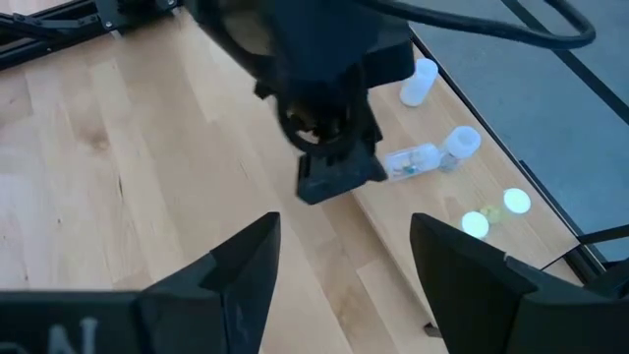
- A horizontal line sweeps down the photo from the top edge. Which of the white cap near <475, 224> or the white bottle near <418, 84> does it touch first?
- The white bottle
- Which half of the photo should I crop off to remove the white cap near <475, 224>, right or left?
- Right
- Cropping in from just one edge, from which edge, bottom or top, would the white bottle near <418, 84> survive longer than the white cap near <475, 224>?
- Bottom
